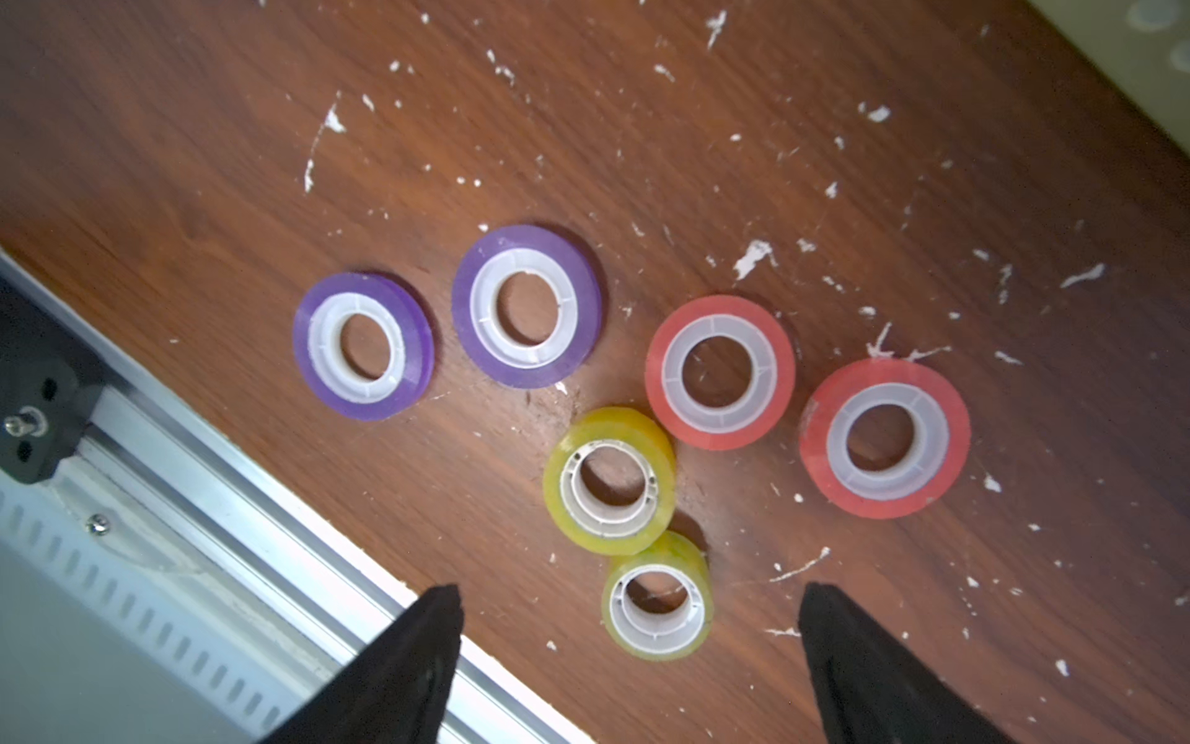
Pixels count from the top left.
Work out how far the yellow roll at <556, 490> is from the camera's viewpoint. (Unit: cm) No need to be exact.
16 cm
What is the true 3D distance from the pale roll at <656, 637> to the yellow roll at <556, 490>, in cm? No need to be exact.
7 cm
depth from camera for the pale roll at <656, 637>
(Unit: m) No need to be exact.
0.16 m
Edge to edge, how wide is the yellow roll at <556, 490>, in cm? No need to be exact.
5 cm
